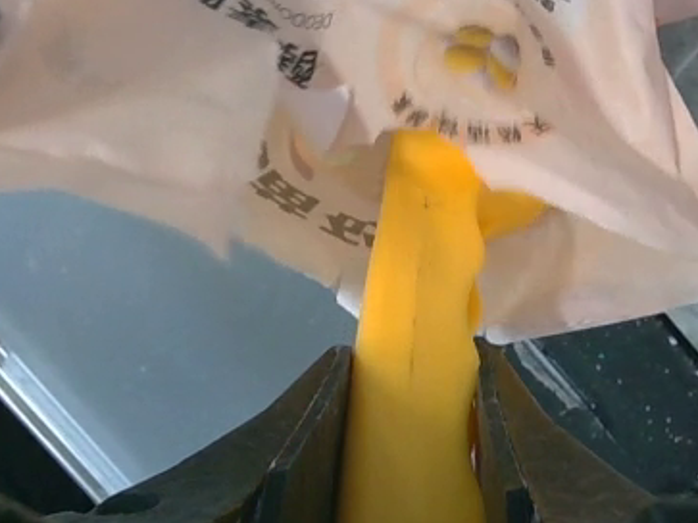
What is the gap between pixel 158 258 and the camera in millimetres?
517

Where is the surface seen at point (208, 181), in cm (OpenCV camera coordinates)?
(-2.4, -1.4, 13.6)

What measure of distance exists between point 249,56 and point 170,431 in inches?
20.17

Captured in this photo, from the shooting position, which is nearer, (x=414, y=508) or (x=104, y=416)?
(x=414, y=508)

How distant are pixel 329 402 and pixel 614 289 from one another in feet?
0.28

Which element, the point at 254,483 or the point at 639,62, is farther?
the point at 639,62

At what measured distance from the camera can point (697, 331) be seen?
0.33m

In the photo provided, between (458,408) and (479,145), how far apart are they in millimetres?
57

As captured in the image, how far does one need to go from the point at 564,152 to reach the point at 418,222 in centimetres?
3.5

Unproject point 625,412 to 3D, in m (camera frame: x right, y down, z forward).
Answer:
(0.138, 0.076, 0.363)

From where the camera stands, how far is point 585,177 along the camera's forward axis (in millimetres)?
152

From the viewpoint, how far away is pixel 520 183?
15.2cm

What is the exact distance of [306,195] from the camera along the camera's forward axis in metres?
0.16

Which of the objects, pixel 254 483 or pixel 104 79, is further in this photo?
pixel 104 79

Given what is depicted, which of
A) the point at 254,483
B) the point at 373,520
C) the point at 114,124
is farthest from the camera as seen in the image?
the point at 114,124

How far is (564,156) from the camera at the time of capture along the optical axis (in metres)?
0.15

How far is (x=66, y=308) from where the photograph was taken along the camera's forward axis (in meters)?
0.61

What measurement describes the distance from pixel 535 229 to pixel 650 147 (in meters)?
0.03

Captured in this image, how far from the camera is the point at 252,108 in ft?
0.47

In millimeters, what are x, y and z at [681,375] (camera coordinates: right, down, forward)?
(156, 54, 337)

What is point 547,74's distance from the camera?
167 millimetres

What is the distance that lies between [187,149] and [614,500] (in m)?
0.09

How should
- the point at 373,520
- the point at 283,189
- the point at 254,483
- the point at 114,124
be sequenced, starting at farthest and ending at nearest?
the point at 283,189, the point at 114,124, the point at 373,520, the point at 254,483
